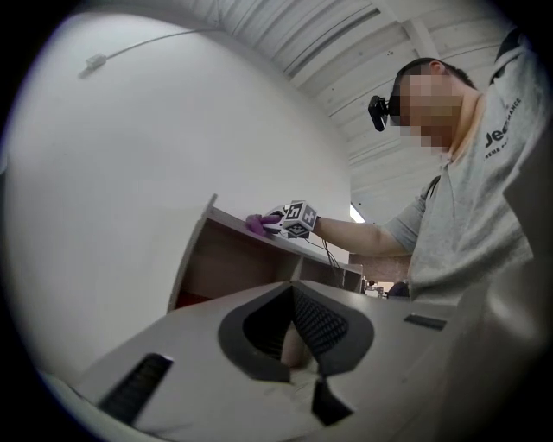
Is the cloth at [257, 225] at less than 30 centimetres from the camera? No
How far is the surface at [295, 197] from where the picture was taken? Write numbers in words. Sixty-five centimetres
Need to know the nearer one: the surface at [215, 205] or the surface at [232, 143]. The surface at [215, 205]
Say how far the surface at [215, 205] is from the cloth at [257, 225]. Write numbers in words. Sixteen centimetres
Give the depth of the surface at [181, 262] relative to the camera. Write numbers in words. Twenty-two centimetres
